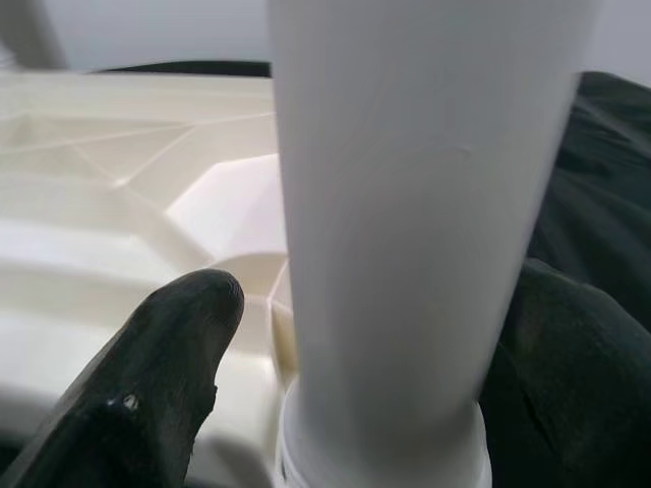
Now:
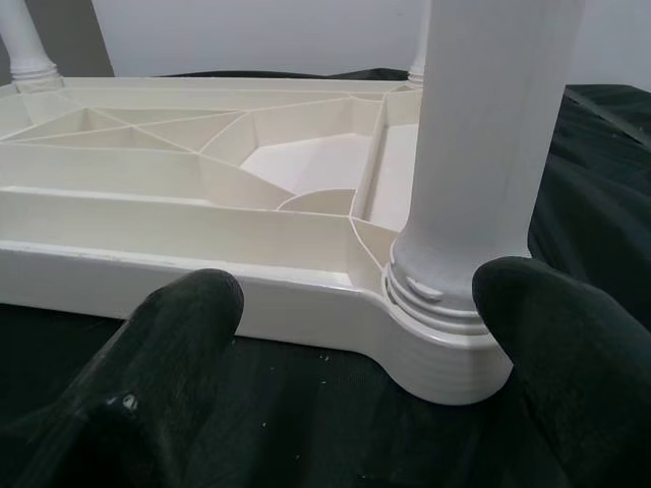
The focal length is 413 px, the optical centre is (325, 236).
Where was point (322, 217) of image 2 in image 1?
hidden
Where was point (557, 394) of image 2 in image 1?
on the gripper
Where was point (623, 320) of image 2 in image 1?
on the gripper
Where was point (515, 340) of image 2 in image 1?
on the gripper
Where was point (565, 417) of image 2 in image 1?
on the gripper
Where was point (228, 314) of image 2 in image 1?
on the gripper
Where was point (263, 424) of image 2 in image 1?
out of view
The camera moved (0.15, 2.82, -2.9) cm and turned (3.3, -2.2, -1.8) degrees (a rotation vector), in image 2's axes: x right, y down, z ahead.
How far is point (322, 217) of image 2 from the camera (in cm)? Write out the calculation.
Match in image 1: hidden, so can't triangulate
Depth by eye ≈ 15.8 cm
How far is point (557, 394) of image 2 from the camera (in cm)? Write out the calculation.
Match in image 1: it moves with the camera, so can't triangulate
Depth by eye ≈ 7.0 cm
